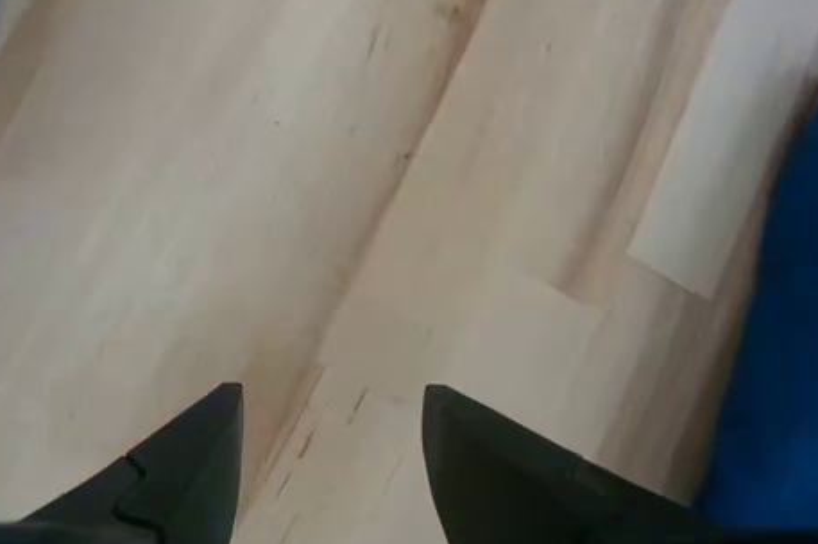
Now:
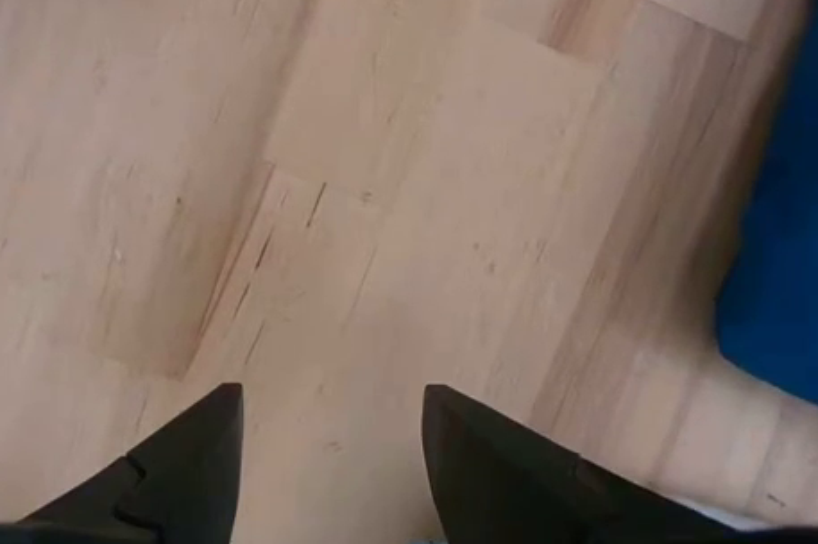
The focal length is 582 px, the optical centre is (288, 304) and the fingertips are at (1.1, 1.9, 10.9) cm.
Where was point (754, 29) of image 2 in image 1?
[716, 291]
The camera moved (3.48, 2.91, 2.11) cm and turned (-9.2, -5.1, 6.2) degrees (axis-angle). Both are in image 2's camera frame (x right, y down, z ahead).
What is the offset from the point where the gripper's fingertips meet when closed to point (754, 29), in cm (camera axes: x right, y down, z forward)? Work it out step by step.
Match in image 1: (716, 291)
Lens distortion: small
Corrected for the turn = (716, 291) rotated by (9.2, 5.1, -6.2) degrees = (804, 138)
Shift in y = 138 - 29 = 109 px
Pixels from centre = 138 - 304 = -166 px
Depth = (focal length * move down - pixels from centre * move ahead) / shift = (582 * 2.91 - (-166) * 2.11) / 109 = (1693.62 - (-350.26)) / 109 = 2043.88 / 109 = 18.8 cm
Right of the camera ≈ 15.3 cm
Down from the camera ≈ -9.0 cm
From the fingertips = (right, down, depth) - fingertips = (15.3, -9.0, 18.8) - (1.1, 1.9, 10.9) = (14.2, -10.9, 7.9) cm
Between the fingers? no
